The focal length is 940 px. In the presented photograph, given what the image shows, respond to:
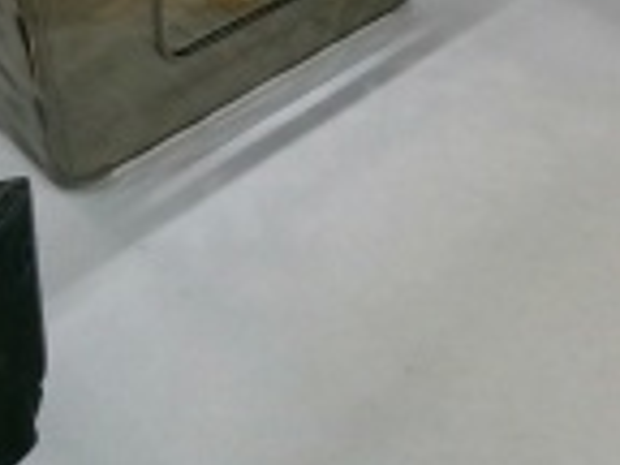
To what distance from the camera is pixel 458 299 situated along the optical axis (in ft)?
0.822

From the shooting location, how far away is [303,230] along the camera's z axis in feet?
0.865

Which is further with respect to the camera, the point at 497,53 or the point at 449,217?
the point at 497,53

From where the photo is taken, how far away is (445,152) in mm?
286

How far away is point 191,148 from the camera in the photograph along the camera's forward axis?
0.281 m

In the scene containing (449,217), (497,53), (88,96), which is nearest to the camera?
(88,96)

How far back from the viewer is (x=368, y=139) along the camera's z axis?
288mm

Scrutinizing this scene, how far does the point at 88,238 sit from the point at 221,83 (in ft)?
0.207

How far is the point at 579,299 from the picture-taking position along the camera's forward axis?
252 millimetres

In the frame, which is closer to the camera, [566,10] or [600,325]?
[600,325]

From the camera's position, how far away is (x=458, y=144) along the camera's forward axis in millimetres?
290

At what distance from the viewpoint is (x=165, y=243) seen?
10.16 inches

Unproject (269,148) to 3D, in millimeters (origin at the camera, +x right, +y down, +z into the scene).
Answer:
(-12, -26, 283)

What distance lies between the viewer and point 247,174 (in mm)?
277

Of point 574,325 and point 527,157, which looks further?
point 527,157

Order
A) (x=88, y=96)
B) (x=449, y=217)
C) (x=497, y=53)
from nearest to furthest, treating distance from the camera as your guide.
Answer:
(x=88, y=96) → (x=449, y=217) → (x=497, y=53)

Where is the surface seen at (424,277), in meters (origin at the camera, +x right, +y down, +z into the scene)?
(0.031, 0.012, 0.254)

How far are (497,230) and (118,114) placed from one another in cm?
11.2

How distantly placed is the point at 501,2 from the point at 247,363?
7.08 inches

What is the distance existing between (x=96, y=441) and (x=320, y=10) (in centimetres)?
15.3

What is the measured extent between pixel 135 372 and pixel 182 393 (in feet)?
0.043

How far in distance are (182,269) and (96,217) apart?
3.1 cm

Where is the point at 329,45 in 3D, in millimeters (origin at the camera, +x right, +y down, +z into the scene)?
(7, -64, 314)
